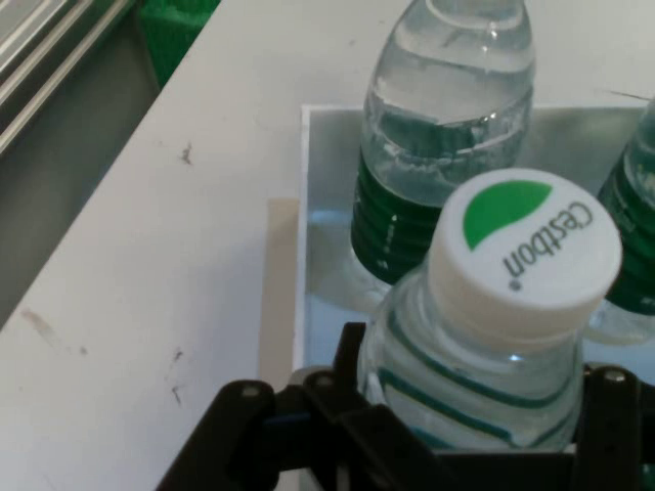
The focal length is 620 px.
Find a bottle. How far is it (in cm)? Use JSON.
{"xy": [448, 102], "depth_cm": 20.3}
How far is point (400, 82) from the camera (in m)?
0.207
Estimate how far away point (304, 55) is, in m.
0.441
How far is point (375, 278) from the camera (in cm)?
28.9
